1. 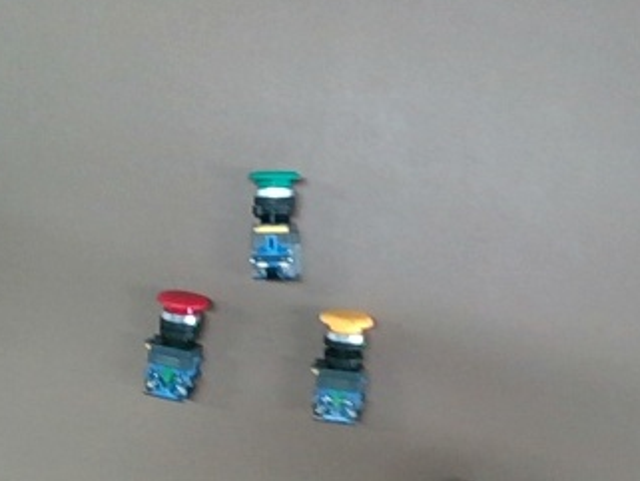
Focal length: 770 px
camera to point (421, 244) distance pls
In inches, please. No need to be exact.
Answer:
Point (421, 244) lies at roughly 23 inches from the camera.
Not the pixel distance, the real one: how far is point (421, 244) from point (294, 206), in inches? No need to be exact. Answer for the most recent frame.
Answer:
Measured point to point, point (421, 244) and point (294, 206) are 4 inches apart.
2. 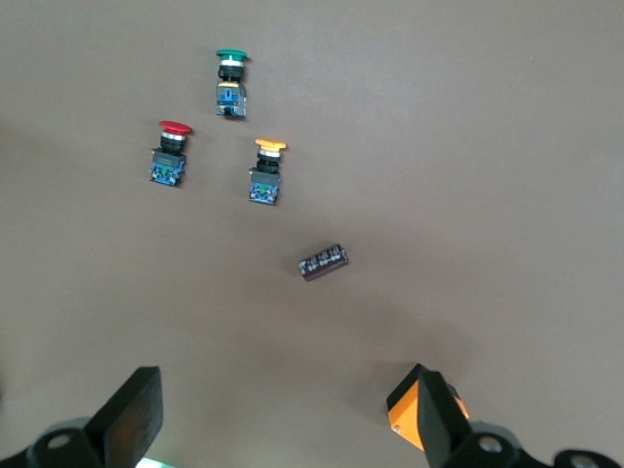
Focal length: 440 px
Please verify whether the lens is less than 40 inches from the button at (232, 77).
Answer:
yes
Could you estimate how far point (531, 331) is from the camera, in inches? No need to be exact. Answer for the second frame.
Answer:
Point (531, 331) is at a depth of 24 inches.
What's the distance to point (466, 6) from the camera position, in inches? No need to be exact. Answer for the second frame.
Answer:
The picture puts point (466, 6) at a depth of 20 inches.
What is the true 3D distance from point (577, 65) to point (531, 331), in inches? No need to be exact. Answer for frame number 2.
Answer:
The real-world distance between point (577, 65) and point (531, 331) is approximately 14 inches.
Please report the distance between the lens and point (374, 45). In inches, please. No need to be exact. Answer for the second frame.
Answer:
Relative to the camera, point (374, 45) sits at a depth of 21 inches.
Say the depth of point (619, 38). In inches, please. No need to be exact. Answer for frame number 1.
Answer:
Point (619, 38) is at a depth of 22 inches.
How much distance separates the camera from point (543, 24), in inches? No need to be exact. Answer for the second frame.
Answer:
The distance between the camera and point (543, 24) comes out to 20 inches.
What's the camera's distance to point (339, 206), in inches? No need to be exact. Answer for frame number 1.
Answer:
Point (339, 206) sits 23 inches from the camera.
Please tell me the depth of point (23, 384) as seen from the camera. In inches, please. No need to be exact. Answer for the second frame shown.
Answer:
The distance between the lens and point (23, 384) is 26 inches.
